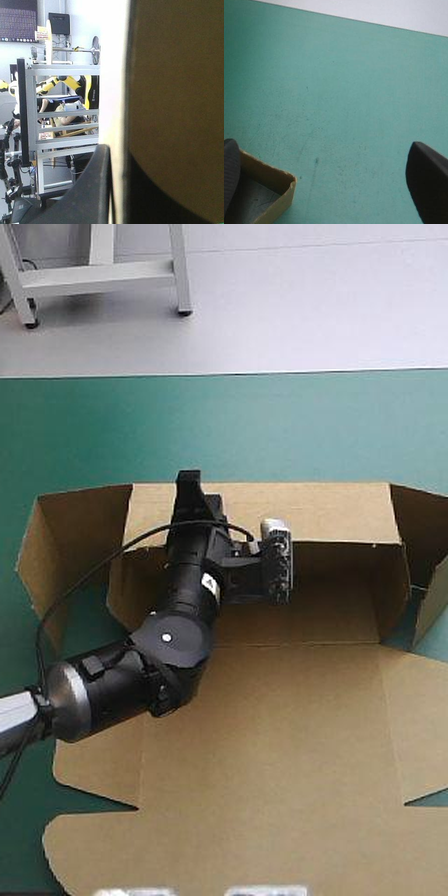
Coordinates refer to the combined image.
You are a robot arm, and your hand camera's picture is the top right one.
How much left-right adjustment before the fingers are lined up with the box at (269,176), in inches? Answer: left 2.9 inches
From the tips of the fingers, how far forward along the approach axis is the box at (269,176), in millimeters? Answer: approx. 174 millimeters
